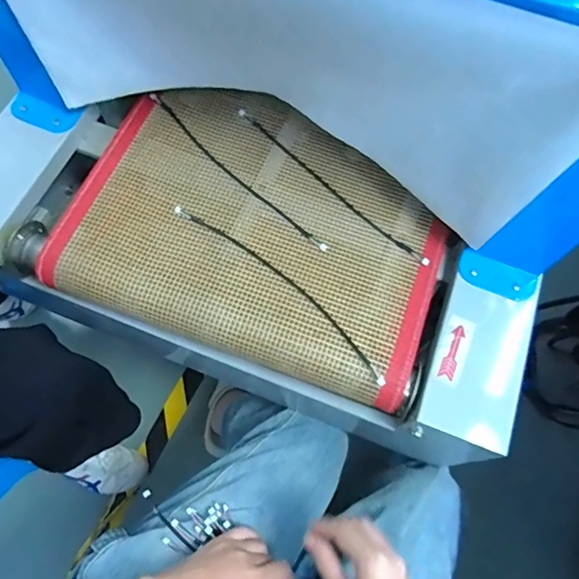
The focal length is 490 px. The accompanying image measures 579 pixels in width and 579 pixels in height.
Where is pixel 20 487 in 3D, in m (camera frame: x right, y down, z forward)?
(-0.527, 0.389, 0.962)

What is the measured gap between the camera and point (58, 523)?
3.239 ft

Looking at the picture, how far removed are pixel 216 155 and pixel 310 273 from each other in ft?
0.601

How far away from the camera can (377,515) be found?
54.7 centimetres

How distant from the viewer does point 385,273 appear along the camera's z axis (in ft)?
1.693

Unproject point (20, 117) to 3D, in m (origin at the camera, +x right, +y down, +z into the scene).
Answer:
(-0.307, -0.196, 0.560)

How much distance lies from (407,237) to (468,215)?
0.070 metres

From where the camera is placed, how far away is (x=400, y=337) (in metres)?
0.479

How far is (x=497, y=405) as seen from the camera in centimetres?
44.8

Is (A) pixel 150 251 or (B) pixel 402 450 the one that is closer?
(A) pixel 150 251

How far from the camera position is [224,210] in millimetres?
535

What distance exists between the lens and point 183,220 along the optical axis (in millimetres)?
525

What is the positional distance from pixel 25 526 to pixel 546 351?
1.140 meters

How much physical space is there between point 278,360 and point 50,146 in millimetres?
341

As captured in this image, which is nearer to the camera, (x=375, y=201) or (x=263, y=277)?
(x=263, y=277)

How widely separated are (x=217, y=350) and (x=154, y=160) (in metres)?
0.224

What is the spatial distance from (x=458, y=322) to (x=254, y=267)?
0.212 m

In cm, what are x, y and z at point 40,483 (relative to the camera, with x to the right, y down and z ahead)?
(-49.9, 38.8, 98.2)

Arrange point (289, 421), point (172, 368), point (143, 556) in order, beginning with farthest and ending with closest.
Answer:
point (172, 368)
point (289, 421)
point (143, 556)

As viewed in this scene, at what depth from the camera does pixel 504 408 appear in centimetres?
44.6

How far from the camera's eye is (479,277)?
0.505 m

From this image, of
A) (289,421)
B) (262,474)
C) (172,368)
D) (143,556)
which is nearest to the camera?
(143,556)

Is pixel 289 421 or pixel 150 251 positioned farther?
pixel 289 421
